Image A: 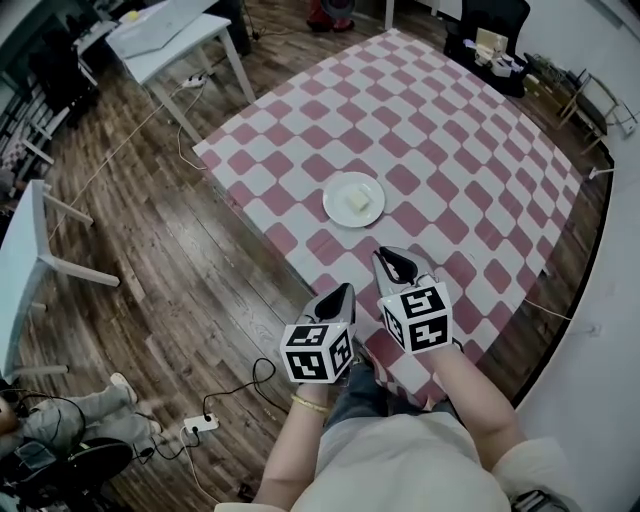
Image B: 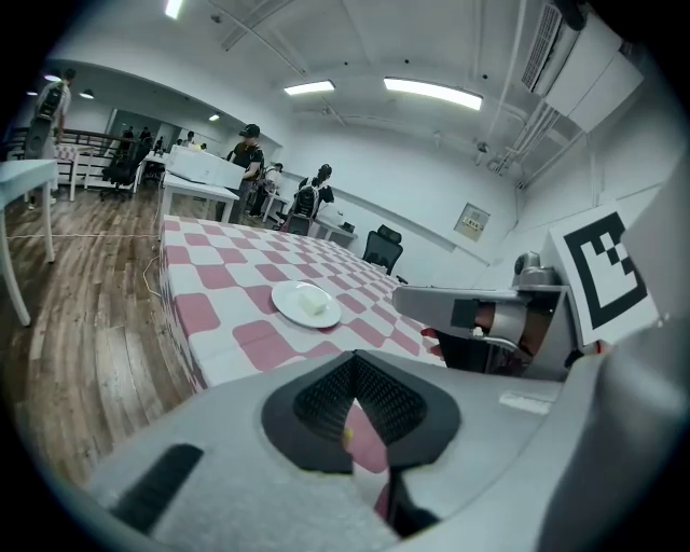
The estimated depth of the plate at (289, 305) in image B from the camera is 0.3 metres.
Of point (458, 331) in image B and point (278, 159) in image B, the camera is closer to point (458, 331) in image B.
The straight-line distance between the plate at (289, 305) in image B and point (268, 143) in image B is 5.7 metres.
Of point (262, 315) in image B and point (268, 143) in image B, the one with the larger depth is point (268, 143) in image B.
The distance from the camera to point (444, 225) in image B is 2.5 metres.
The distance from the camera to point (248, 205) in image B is 3.9 metres.
